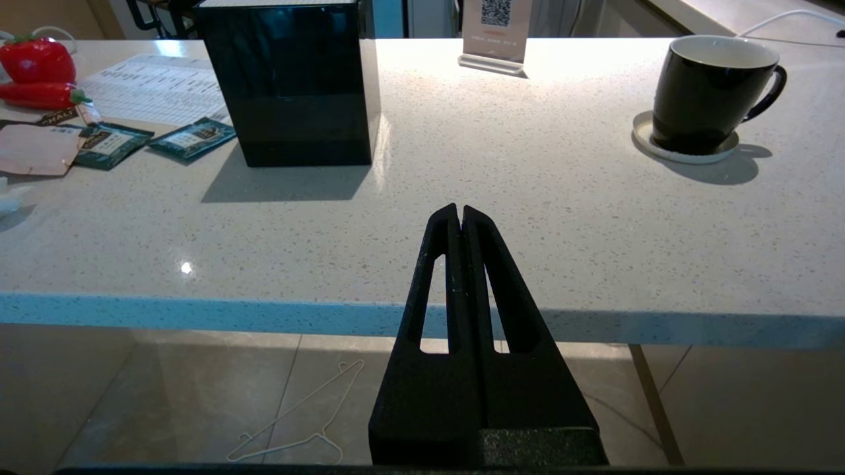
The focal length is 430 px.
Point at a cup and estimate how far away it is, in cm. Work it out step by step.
Pixel: (709, 92)
Edges: (706, 153), (730, 38)
Size in pixels = √((730 − 706)² + (153 − 38)²) = 117 px
True size ≈ 11.7 cm
Distance = focal length × true size / size in pixels = 430 × 11.7 / 117 = 43.0 cm
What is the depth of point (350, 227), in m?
0.39
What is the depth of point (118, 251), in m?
0.37
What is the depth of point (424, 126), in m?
0.52
